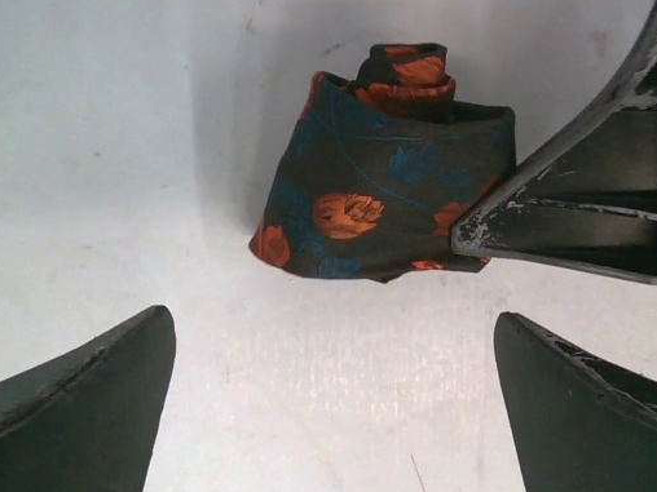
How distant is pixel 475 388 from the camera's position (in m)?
0.27

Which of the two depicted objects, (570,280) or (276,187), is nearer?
(276,187)

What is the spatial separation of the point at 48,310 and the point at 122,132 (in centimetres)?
7.9

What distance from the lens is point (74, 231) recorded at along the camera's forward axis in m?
0.23

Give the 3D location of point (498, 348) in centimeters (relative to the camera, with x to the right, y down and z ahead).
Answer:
(4.4, 2.7, 14.4)

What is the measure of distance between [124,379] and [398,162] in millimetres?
114

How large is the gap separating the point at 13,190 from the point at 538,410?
0.20m

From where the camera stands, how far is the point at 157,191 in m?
0.23

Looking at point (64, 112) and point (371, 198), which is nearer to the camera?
point (371, 198)

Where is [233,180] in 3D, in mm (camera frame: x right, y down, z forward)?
(-39, -27, 233)

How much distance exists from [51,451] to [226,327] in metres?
0.15

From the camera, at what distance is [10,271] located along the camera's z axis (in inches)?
8.77

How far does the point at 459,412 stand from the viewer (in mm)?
265

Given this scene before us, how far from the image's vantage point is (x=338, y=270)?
0.20 metres

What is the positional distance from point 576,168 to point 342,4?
0.12 metres

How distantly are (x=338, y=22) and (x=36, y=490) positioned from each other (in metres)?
0.20

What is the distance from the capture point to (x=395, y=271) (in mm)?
212

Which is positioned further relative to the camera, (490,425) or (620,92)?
(490,425)

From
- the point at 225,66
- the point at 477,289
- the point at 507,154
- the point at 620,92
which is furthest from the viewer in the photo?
the point at 477,289

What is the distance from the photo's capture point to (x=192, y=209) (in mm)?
231

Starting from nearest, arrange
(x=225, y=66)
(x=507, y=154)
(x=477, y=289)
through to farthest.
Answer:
(x=507, y=154) < (x=225, y=66) < (x=477, y=289)

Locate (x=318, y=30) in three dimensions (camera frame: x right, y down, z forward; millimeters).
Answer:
(-4, -89, 230)

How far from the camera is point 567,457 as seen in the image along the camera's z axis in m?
0.10
